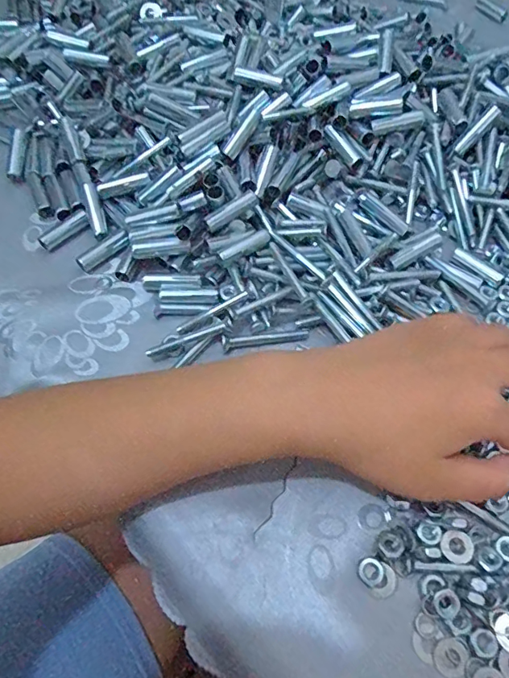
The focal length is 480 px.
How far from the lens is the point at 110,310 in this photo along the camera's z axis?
0.323 meters

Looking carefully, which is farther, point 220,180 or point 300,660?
point 220,180

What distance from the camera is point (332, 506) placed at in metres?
0.266

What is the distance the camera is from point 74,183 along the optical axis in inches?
14.26

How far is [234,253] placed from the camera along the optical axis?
1.067 ft

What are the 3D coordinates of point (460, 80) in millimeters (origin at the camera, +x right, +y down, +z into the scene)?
(162, -203, 378)

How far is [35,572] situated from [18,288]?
0.869 feet

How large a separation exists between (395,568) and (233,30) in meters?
0.435

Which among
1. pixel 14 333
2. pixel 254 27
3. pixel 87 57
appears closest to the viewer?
pixel 14 333

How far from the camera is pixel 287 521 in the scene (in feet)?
0.858

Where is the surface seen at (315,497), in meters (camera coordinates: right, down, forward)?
(0.034, 0.088, 0.268)

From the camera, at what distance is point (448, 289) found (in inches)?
13.08

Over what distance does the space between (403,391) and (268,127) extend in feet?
0.771

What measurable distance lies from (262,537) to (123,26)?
42.3cm

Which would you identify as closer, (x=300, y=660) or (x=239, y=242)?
(x=300, y=660)

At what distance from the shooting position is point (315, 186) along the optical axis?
37.5 centimetres

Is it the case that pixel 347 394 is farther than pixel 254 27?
No

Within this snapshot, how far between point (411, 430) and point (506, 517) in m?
0.096

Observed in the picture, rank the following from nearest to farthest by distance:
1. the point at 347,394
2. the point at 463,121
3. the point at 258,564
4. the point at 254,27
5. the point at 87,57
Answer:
the point at 347,394, the point at 258,564, the point at 463,121, the point at 87,57, the point at 254,27

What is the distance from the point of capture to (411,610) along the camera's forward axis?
0.240 m

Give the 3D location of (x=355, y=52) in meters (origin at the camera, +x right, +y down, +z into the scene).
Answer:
(0.083, -0.236, 0.396)

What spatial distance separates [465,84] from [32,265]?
1.158 ft

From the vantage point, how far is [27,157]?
375mm
